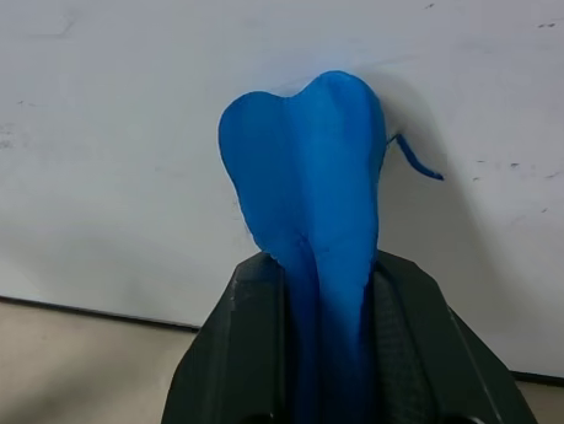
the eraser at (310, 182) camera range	3 inches.
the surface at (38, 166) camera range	5 inches.
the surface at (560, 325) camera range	5 inches.
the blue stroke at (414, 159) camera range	4 inches.
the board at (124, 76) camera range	4 inches.
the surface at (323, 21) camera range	4 inches.
